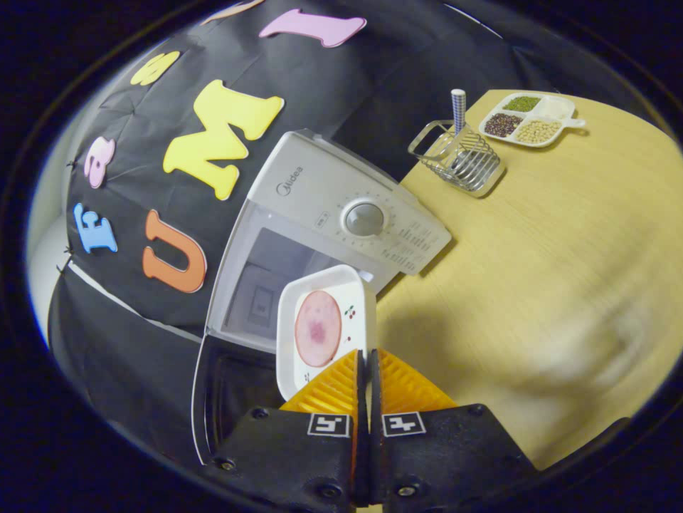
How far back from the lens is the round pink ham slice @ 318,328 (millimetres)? 204 mm
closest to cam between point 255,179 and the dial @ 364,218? The dial @ 364,218
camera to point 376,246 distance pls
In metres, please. 0.255 m
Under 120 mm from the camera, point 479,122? Nope
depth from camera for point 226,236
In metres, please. 0.638 m
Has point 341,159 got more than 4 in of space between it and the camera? Yep
